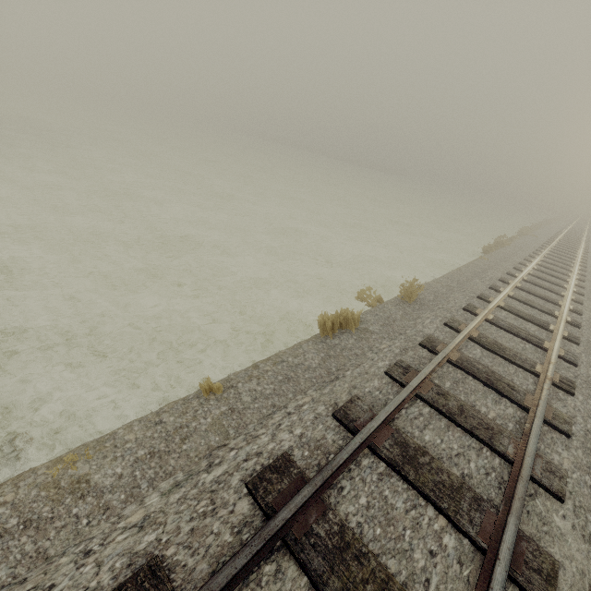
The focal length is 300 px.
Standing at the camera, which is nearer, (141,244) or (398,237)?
(141,244)

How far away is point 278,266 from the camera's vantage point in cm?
1075

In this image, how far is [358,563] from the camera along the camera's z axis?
2.54 metres

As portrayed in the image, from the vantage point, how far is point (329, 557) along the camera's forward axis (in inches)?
99.7

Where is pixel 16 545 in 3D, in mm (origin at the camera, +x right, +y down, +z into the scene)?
(-2199, 1966, 2326)

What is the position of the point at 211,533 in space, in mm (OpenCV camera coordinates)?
(-720, 2048, 2545)

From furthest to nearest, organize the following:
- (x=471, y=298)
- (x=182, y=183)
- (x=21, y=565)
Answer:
(x=182, y=183) → (x=471, y=298) → (x=21, y=565)

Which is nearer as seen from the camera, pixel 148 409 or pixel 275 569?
pixel 275 569

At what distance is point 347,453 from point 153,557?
1.93m

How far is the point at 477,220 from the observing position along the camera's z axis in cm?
3033

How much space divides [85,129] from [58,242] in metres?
23.2

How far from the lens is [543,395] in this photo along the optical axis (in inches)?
192

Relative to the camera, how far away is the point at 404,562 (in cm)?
267

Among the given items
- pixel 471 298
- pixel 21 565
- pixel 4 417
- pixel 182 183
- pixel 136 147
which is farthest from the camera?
pixel 136 147

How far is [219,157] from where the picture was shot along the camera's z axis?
96.0ft

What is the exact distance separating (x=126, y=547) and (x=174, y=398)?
279cm

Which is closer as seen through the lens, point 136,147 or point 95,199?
point 95,199

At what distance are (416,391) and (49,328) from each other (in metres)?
6.91

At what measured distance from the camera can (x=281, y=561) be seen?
8.15 ft

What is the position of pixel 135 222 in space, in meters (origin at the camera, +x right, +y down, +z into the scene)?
(-6.17, -2.83, 11.38)

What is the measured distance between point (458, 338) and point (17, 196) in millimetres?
14825

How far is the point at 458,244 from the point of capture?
20.3m
